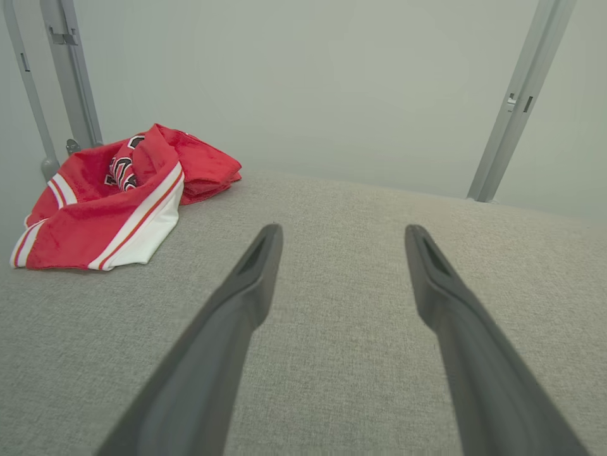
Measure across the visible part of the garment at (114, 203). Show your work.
Real size ~ 20.8 cm
Opposite edges: (43, 268), (190, 135)
Size in the image = sqrt((190 - 43)**2 + (268 - 135)**2) = 198 px
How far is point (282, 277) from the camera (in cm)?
27.4
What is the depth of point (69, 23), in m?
0.646
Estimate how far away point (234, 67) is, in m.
0.681
